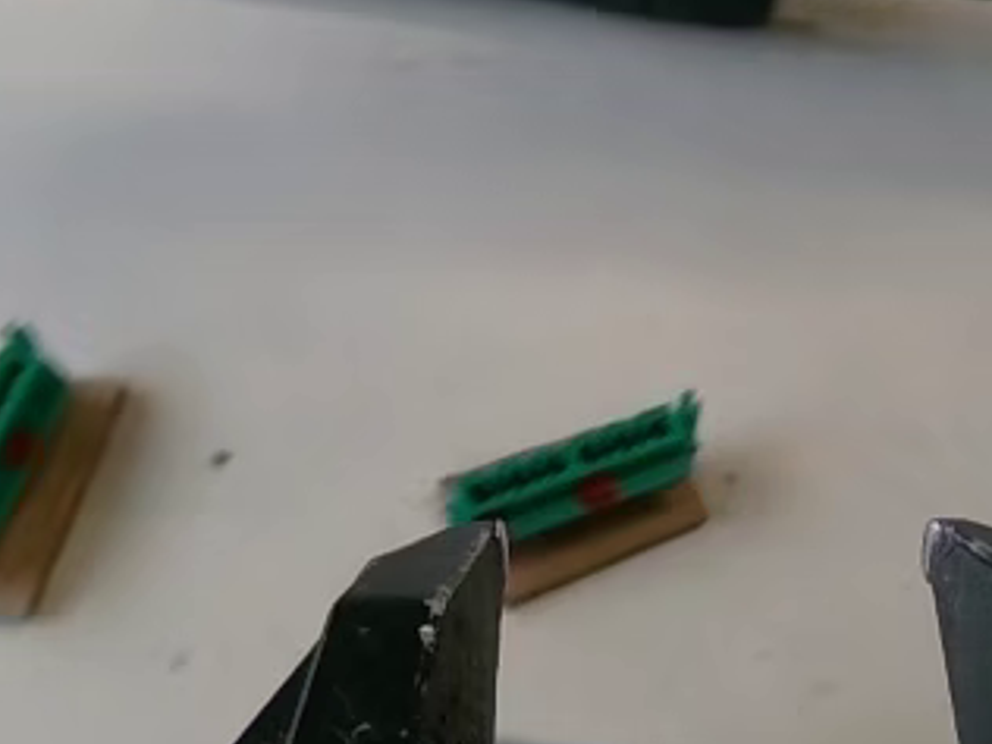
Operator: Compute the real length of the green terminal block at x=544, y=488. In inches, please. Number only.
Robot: 1.8
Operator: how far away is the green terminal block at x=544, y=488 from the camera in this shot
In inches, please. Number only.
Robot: 8.5
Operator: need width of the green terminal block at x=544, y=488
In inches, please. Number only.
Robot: 0.5
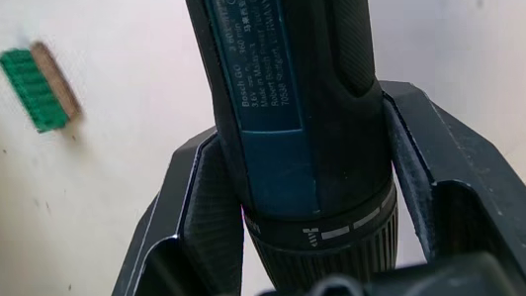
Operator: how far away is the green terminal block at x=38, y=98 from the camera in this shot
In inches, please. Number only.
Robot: 7.9
